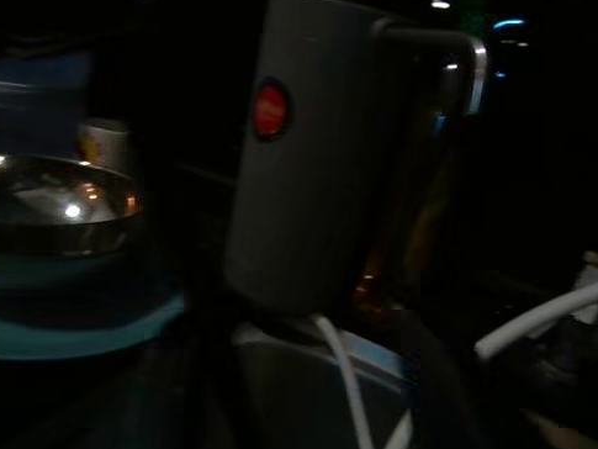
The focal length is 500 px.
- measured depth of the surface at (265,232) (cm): 40
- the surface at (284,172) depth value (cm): 38
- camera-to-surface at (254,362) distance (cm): 40
